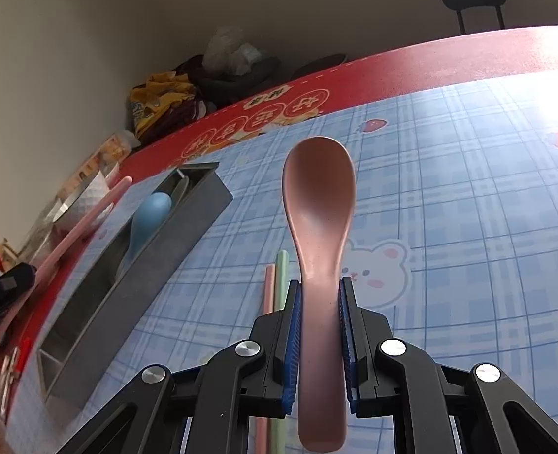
Input: What's the camera's distance to point (91, 128), in m? Just the number.
Output: 0.881
Input: Is point (206, 86) farther from the camera than point (393, 128), or is it the other way around?
Output: point (206, 86)
Input: Need the closer of point (276, 344) and point (284, 168) to the camera.
Output: point (276, 344)
Input: Estimate the camera's range to point (203, 80). Measure in m. Just the number.
Output: 0.998
Input: How far back from the lens is point (238, 27), in m? Just the number.
Output: 0.965
